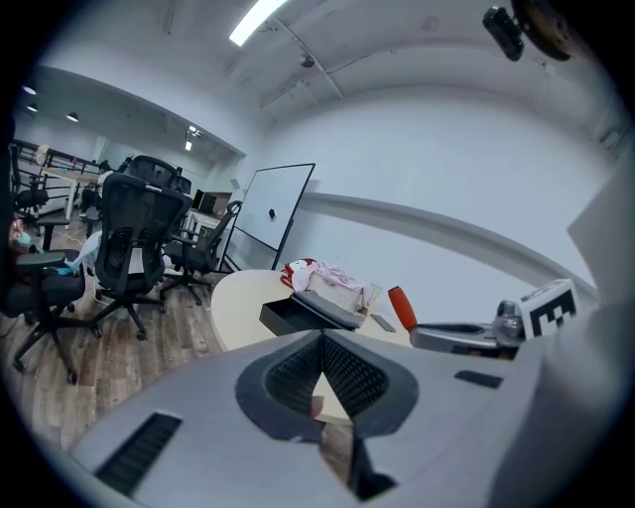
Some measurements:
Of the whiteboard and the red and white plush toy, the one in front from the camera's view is the red and white plush toy.
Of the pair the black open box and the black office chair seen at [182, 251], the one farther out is the black office chair.
